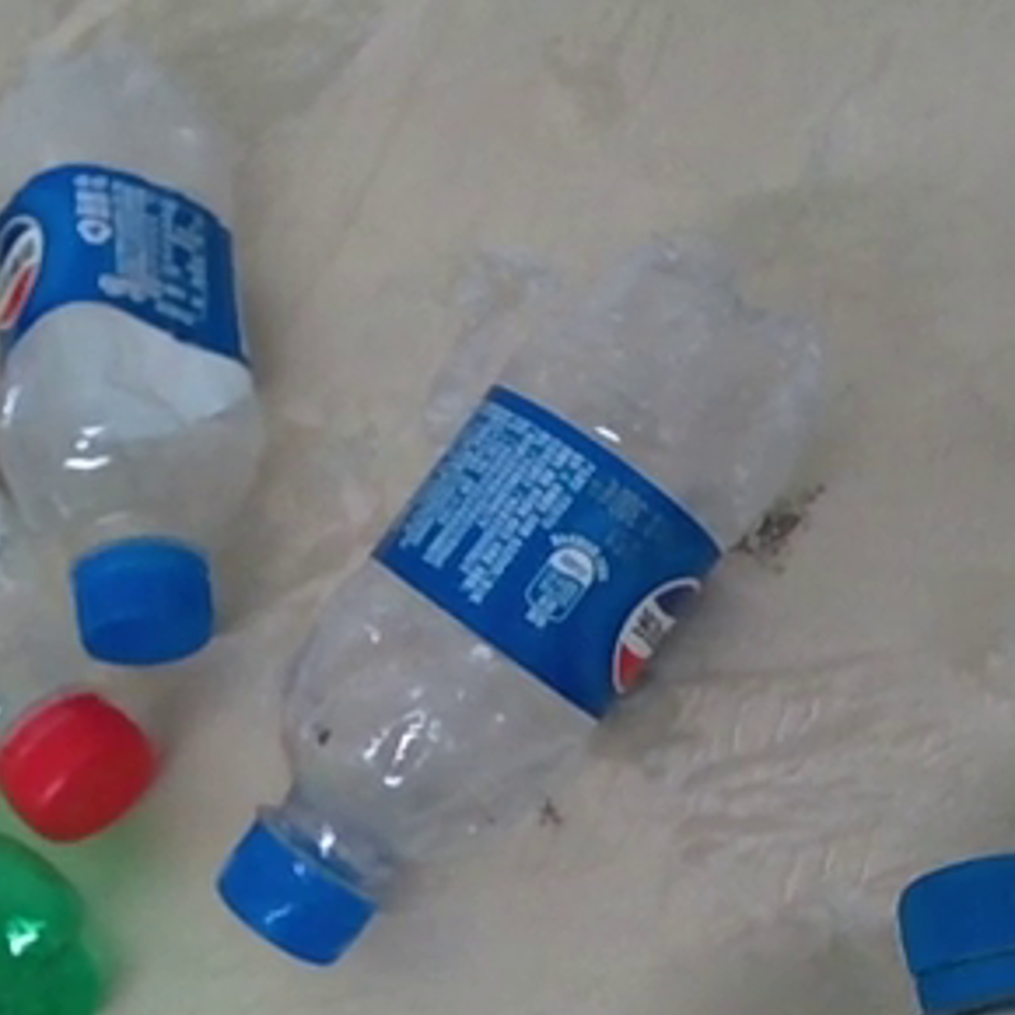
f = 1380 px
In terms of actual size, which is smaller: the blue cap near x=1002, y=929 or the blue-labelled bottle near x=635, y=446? The blue cap
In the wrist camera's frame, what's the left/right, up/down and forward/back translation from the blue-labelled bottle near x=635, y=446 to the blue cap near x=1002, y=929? 5.5 cm to the right, 8.1 cm down and 3.6 cm back
